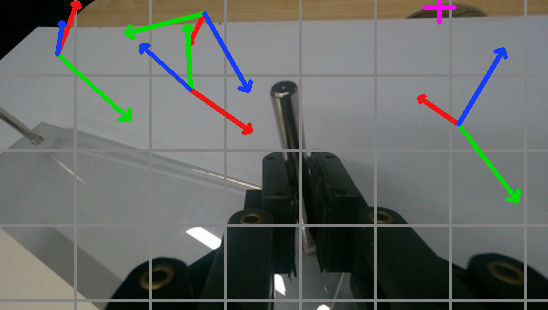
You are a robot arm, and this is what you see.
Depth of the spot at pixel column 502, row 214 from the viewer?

9.3cm.

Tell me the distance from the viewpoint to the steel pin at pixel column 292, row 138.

8.2cm from the camera.

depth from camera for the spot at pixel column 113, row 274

Depth: 13.0cm.

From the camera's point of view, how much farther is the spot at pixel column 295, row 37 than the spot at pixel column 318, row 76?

By about 2.7cm.

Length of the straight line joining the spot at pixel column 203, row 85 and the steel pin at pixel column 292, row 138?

roughly 13.0cm

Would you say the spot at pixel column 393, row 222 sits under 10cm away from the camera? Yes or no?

yes

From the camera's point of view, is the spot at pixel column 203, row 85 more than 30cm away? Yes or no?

no

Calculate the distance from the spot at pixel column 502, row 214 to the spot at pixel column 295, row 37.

It's about 14.7cm.

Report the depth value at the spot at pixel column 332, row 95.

14.6cm or so.

